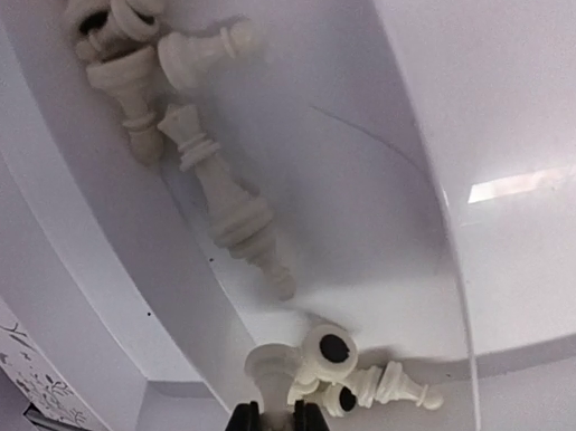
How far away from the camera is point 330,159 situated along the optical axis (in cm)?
9.8

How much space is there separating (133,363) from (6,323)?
0.132 m

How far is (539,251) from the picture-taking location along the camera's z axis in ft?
0.309

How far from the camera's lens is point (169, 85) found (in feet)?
0.316

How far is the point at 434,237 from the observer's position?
0.101m

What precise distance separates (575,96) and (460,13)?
36 millimetres

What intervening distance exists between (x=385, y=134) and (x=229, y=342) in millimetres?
86

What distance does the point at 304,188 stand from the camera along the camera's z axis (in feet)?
0.340

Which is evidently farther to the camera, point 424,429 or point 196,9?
point 424,429

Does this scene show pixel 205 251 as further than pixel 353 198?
Yes

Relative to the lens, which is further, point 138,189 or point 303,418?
point 138,189

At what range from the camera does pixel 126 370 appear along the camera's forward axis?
0.555 feet

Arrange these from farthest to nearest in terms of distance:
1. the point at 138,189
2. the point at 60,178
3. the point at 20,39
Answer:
the point at 60,178 > the point at 138,189 > the point at 20,39

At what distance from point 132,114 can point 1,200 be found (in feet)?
0.286

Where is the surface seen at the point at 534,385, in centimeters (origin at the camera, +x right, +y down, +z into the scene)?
(8.8, 6.0, 10.7)

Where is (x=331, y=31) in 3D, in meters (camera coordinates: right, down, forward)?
(0.010, -0.043, 0.083)

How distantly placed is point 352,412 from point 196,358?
66mm

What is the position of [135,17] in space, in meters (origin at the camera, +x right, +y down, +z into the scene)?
(-0.037, -0.049, 0.080)

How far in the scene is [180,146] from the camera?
10.0 centimetres

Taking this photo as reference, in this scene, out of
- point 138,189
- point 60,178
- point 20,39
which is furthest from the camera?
point 60,178

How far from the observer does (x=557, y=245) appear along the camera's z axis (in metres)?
0.092

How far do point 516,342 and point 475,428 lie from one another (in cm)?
3.3

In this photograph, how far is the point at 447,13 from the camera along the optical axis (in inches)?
2.91
